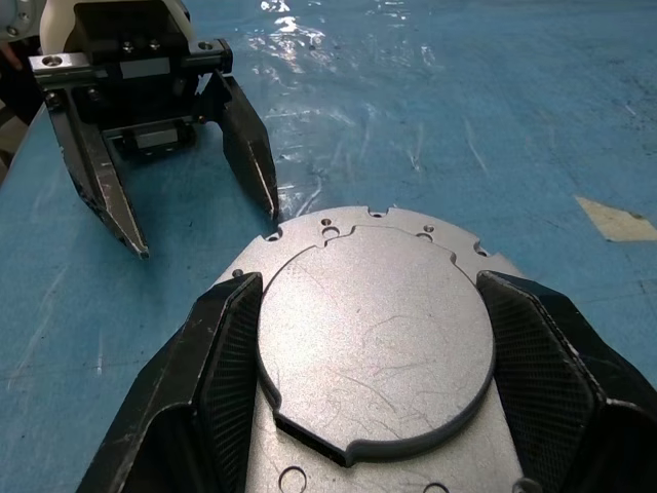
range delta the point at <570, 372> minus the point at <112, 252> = -10.1 cm
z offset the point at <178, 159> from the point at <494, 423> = 12.4 cm
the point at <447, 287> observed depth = 9.7 cm
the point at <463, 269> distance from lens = 10.6 cm
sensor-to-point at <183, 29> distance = 17.1 cm
